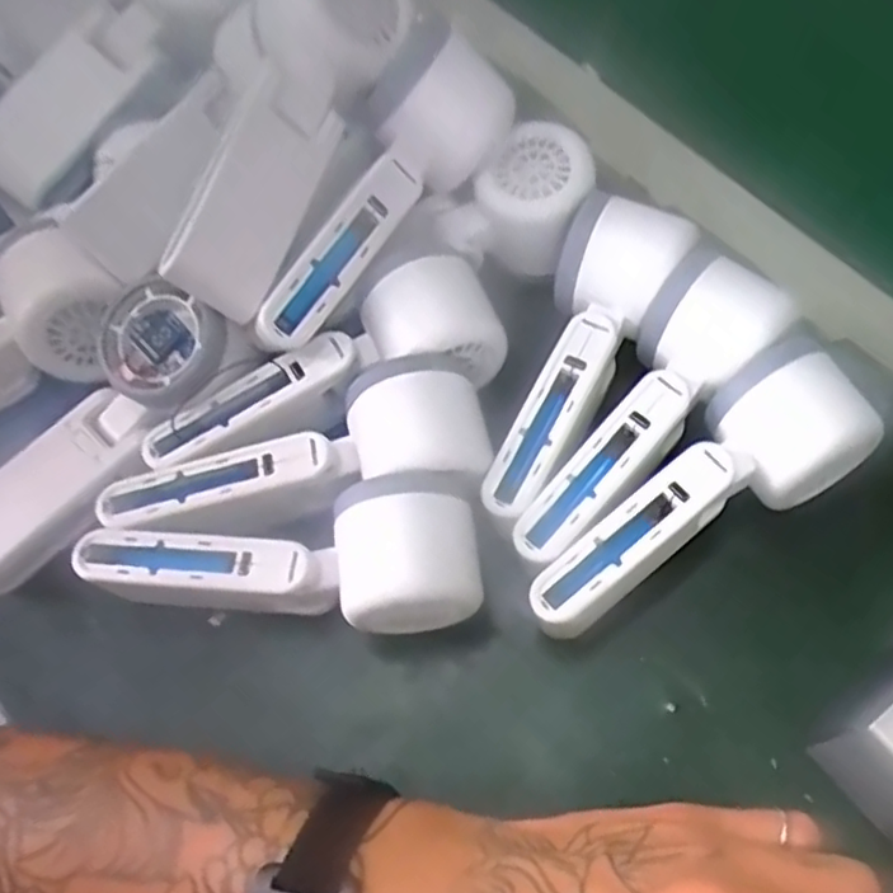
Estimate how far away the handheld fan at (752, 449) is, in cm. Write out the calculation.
Opposite edges: (534, 616), (857, 387)
Real size ~ 16.8 cm
Size in pixels = sqrt((857 - 534)**2 + (616 - 387)**2) = 396 px
Focal length ~ 800 px
Distance = focal length * real size / size in pixels = 800 * 16.8 / 396 = 33.9 cm
